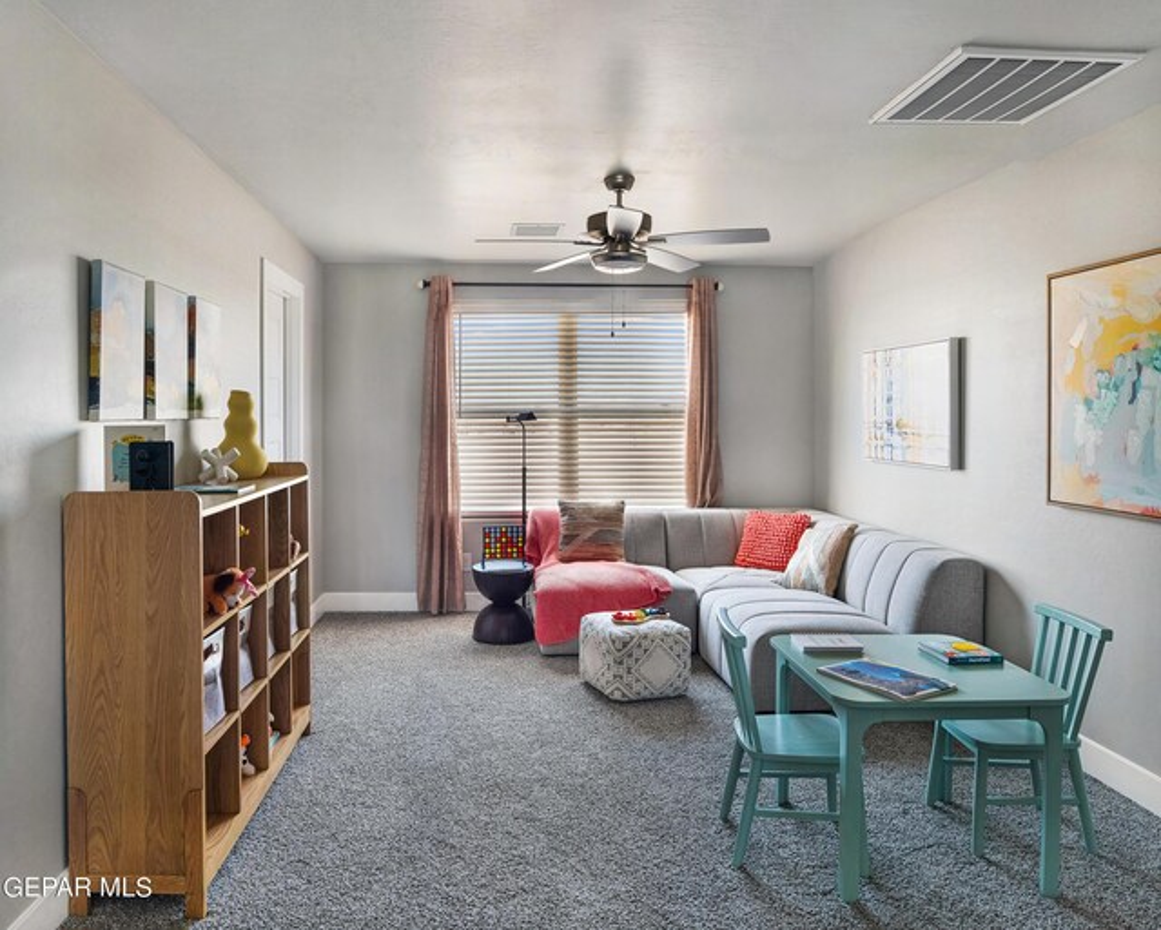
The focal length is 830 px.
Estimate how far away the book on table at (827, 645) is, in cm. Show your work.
Edge pixels: (792, 645), (863, 645)
Physical span ≈ 24.5 cm
Span in pixels = 863 − 792 = 71 px
Distance = focal length × physical span / span in pixels = 830 × 24.5 / 71 = 286.4 cm
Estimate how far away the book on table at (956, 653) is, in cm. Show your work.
Edge pixels: (920, 650), (1000, 654)
Physical span ≈ 27.0 cm
Span in pixels = √((1000 − 920)² + (654 − 650)²) = 80 px
Distance = focal length × physical span / span in pixels = 830 × 27.0 / 80 = 280.1 cm
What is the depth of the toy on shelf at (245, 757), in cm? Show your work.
Edge pixels: (242, 734), (250, 777)
Physical span ≈ 16.7 cm
Span in pixels = √((250 − 242)² + (777 − 734)²) = 44 px
Distance = focal length × physical span / span in pixels = 830 × 16.7 / 44 = 315.0 cm
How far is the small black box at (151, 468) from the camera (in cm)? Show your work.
Edge pixels: (151, 440), (151, 490)
Physical span ≈ 15.5 cm
Span in pixels = 490 − 440 = 50 px
Distance = focal length × physical span / span in pixels = 830 × 15.5 / 50 = 257.3 cm
